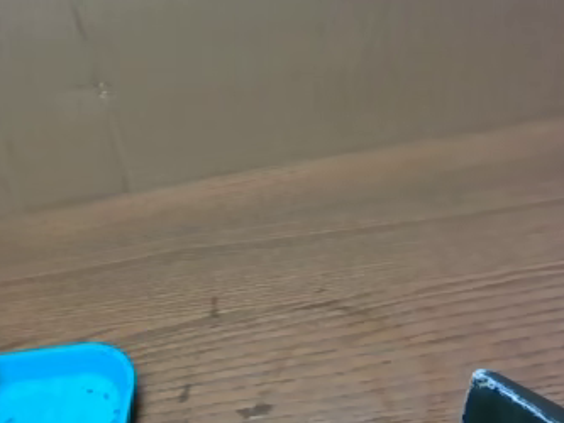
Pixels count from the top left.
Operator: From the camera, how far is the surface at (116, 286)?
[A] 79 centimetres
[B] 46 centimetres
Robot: [B] 46 centimetres
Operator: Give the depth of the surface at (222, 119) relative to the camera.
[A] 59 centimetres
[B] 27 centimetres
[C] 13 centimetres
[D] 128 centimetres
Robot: [A] 59 centimetres
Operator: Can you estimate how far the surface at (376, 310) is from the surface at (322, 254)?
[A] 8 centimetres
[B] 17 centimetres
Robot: [A] 8 centimetres
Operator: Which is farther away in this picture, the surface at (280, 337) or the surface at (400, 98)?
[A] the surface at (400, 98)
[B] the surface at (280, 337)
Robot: [A] the surface at (400, 98)
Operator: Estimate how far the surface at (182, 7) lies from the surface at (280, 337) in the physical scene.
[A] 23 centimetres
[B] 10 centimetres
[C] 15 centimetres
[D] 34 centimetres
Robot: [D] 34 centimetres
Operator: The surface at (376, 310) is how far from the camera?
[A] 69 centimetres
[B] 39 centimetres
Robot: [B] 39 centimetres
